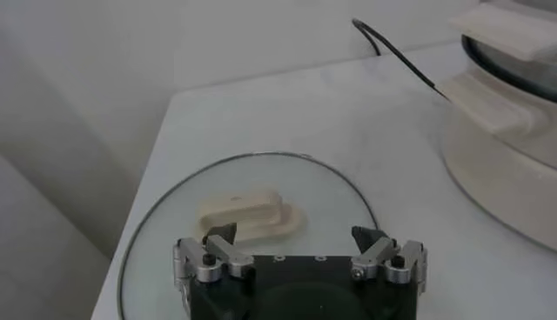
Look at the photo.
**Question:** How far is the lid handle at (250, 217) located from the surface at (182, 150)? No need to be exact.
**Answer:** About 22 centimetres.

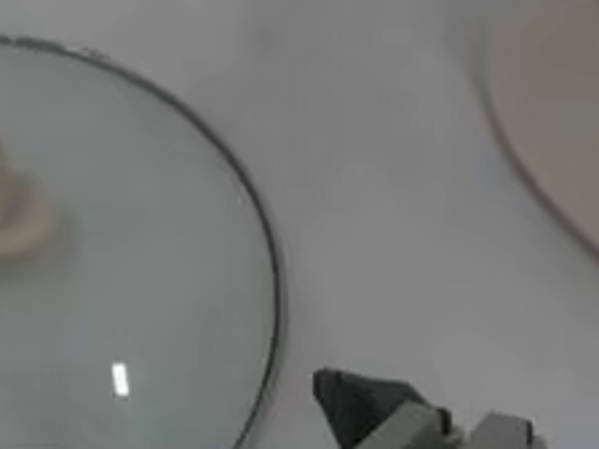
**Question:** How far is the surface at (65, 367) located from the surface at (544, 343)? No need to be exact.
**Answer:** About 16 centimetres.

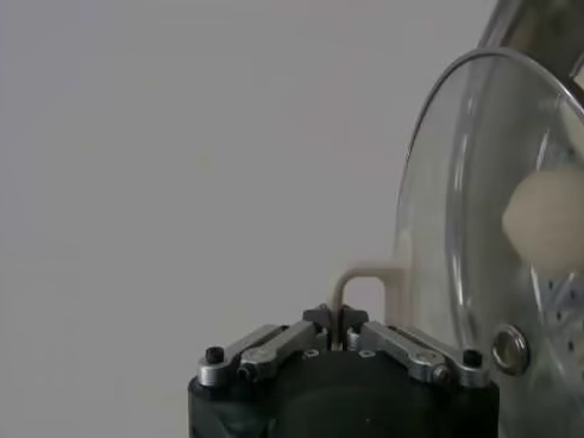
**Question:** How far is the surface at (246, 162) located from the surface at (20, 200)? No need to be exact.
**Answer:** About 34 centimetres.

